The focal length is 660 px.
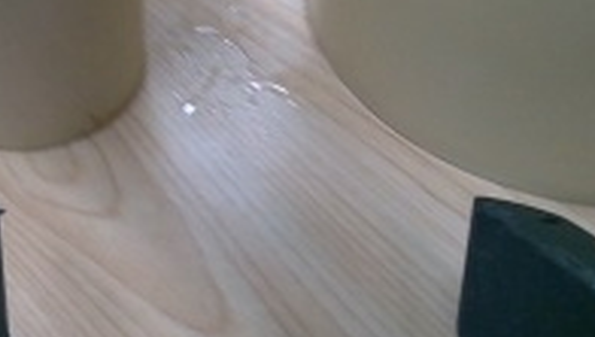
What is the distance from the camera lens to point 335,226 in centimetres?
14.6

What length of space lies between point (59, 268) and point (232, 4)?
8.9 centimetres

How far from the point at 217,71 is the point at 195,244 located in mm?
50

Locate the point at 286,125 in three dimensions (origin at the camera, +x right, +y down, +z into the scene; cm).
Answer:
(-0.3, -1.0, 16.1)

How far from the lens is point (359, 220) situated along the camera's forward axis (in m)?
0.148

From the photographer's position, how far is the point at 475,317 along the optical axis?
0.312 ft

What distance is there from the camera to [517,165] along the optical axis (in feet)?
0.489

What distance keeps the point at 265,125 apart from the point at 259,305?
46 mm

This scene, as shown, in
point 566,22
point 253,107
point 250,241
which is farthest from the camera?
point 253,107

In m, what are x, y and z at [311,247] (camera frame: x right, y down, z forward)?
(0.002, 0.017, 0.142)

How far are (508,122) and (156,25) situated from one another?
0.092m

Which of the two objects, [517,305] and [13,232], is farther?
[13,232]

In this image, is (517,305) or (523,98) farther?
(523,98)

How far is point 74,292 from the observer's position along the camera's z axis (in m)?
0.130

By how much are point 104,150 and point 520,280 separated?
0.326 ft

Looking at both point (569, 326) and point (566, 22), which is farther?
point (566, 22)

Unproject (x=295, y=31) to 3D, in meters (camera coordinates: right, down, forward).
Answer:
(-0.001, -0.036, 0.179)

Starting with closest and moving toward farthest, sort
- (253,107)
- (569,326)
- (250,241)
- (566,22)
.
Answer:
(569,326), (566,22), (250,241), (253,107)

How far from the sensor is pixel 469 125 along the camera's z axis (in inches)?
5.78

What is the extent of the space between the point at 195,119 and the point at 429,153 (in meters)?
0.055

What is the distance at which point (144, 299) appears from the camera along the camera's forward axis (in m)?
0.131

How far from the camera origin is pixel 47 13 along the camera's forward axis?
119 millimetres

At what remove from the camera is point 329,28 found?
0.166 metres
